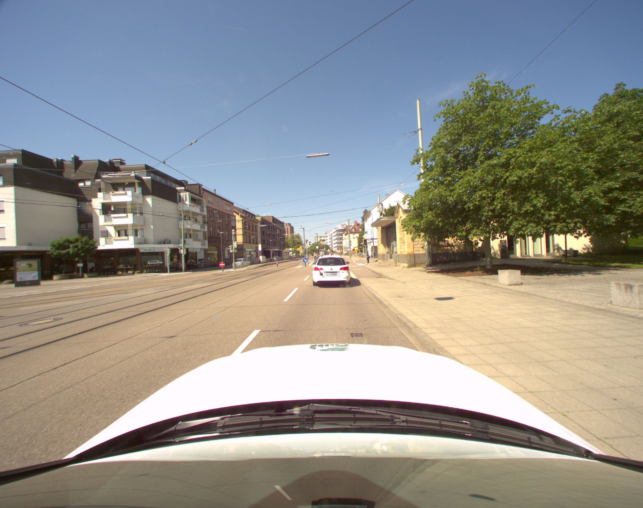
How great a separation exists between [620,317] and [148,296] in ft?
48.2

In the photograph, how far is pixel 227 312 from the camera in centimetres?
664

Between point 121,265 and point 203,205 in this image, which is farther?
point 203,205

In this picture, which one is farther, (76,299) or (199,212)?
(199,212)

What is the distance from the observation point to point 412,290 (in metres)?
8.74

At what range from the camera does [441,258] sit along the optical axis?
19081mm

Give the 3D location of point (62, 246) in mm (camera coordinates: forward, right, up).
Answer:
(25626, -28110, 651)

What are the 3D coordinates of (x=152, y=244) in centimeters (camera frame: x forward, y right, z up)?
(3070, -2217, 96)

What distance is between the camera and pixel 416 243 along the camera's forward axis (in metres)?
18.6

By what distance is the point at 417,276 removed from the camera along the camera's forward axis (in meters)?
12.9

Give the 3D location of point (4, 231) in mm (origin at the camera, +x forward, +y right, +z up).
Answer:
(25526, -34138, 2196)

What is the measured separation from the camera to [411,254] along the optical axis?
18.6m

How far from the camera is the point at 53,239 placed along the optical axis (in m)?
28.8

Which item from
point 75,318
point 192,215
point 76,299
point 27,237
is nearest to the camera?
point 75,318

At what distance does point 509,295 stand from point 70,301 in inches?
652

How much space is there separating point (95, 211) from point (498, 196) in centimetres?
4313

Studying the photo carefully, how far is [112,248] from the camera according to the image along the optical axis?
96.7 feet

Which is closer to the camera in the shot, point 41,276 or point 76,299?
point 76,299

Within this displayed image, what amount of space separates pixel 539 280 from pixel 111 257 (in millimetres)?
42178

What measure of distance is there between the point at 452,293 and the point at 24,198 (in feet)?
137

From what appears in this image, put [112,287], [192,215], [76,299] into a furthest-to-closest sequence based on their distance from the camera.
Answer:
[192,215], [112,287], [76,299]

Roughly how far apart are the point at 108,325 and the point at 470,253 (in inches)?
839

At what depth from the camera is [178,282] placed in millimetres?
17042
